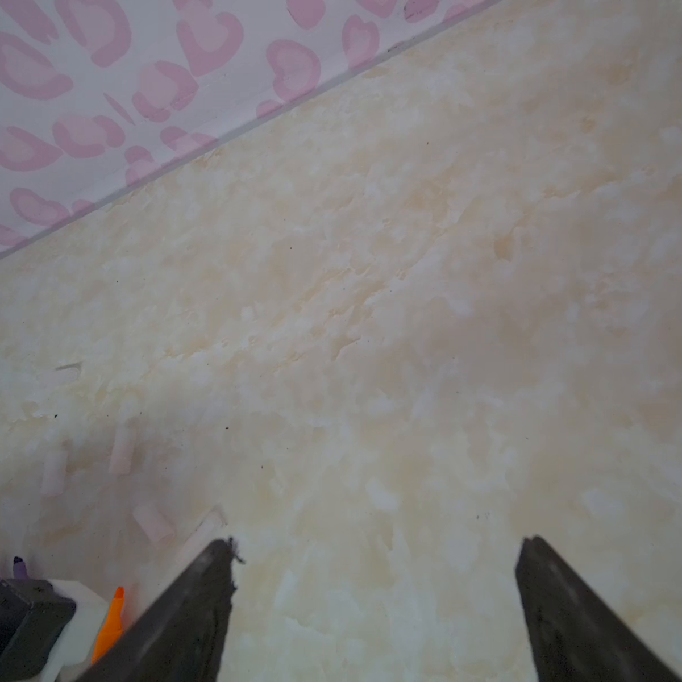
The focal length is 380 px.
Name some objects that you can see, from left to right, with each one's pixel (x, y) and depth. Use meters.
1. pale pink cylinder: [55, 461]; 0.360 m
2. pale pink cylinder: [120, 462]; 0.334 m
3. pale pink cylinder: [157, 527]; 0.296 m

